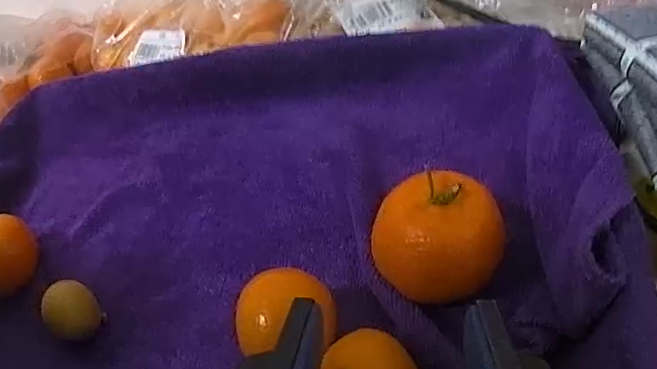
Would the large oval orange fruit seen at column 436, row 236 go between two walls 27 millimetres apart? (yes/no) No.
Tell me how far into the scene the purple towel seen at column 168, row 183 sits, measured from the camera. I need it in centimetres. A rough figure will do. Approximately 24 centimetres.
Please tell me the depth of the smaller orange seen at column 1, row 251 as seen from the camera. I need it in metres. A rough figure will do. Its depth is about 0.18 metres.
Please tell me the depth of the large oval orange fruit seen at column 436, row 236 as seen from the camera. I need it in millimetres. Roughly 150 millimetres.
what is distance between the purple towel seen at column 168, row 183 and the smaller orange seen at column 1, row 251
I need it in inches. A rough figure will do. Somewhere around 4 inches.
